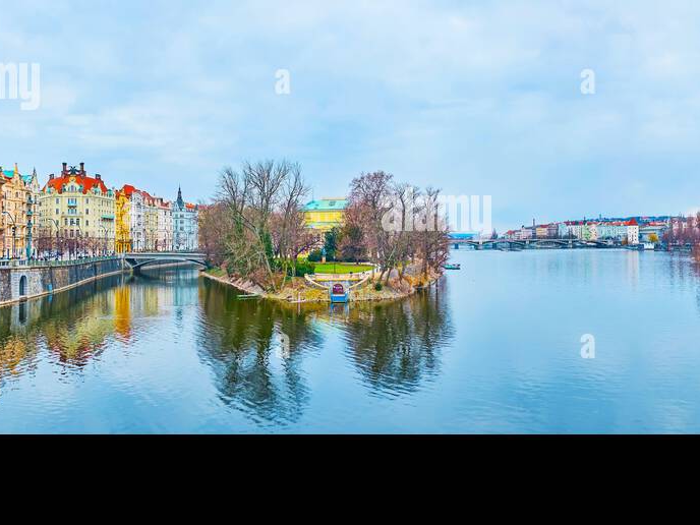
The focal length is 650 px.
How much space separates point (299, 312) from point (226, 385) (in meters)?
21.0

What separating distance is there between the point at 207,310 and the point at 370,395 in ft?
97.5

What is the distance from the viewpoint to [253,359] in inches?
1221

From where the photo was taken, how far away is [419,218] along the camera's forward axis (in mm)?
64323

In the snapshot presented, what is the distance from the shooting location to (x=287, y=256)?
6865 centimetres

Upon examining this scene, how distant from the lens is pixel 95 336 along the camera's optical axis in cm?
3901

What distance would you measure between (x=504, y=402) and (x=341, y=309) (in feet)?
88.6

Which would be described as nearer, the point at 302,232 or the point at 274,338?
the point at 274,338

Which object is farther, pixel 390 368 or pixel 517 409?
pixel 390 368

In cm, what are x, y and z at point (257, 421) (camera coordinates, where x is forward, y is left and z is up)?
(2099, 281, -500)

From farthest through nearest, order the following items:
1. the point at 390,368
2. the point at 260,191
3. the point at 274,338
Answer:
the point at 260,191
the point at 274,338
the point at 390,368

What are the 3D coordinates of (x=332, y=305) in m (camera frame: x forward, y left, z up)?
(50.40, 1.21, -3.30)

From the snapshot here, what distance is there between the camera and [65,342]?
3683 cm

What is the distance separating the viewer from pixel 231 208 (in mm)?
63000

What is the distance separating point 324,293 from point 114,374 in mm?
27439

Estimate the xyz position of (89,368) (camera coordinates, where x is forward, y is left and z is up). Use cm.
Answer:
(2964, 1101, -456)

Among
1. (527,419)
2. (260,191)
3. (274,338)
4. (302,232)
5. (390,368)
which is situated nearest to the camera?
(527,419)

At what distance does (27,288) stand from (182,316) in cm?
1843

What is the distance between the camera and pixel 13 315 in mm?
47248

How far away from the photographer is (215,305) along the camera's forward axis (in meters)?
54.0

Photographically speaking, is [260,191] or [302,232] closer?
[260,191]

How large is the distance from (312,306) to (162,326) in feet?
37.6

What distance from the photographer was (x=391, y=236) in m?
56.7
